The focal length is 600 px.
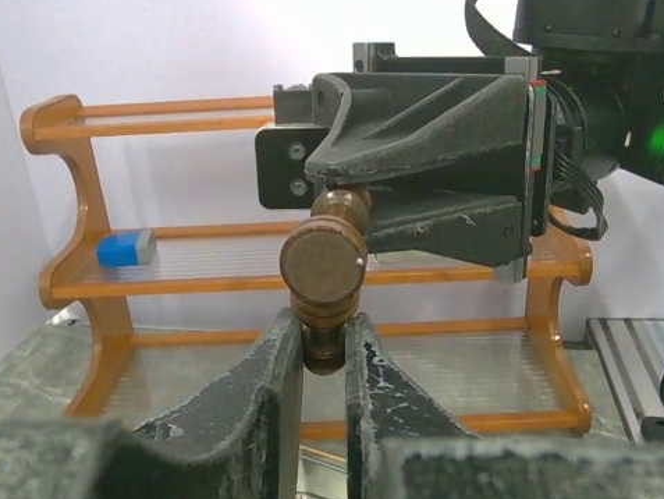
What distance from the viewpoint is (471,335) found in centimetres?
69.8

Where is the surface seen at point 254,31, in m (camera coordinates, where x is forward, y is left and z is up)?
(0.659, 0.084, 0.237)

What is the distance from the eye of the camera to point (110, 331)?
2.197 ft

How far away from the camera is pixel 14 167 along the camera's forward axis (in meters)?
0.76

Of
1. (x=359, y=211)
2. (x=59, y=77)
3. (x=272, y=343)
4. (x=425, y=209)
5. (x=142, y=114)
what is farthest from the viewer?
(x=59, y=77)

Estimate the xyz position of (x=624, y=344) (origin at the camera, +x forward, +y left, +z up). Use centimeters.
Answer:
(67.6, -33.6, -11.0)

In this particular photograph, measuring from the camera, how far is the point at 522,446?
0.03 m

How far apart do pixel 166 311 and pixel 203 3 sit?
368 mm

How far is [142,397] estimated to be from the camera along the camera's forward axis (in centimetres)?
64.5

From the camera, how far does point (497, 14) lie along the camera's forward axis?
60.4cm

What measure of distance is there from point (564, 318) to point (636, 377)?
0.429ft

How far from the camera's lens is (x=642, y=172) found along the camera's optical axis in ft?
0.94

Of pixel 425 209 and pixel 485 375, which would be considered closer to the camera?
pixel 425 209

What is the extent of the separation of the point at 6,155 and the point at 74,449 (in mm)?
818

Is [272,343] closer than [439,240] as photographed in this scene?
Yes

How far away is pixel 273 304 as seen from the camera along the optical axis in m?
0.74

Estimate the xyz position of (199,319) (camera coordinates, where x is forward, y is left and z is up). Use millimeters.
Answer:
(765, 166, -89)

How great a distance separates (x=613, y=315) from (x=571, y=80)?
54.2 centimetres

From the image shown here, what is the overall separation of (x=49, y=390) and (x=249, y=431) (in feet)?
2.26

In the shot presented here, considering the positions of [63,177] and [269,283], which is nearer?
[269,283]

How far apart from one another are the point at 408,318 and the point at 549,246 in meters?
0.21

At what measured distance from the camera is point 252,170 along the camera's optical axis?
72.7cm

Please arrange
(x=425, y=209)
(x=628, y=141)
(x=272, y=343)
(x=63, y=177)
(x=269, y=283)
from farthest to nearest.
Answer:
1. (x=63, y=177)
2. (x=269, y=283)
3. (x=628, y=141)
4. (x=425, y=209)
5. (x=272, y=343)
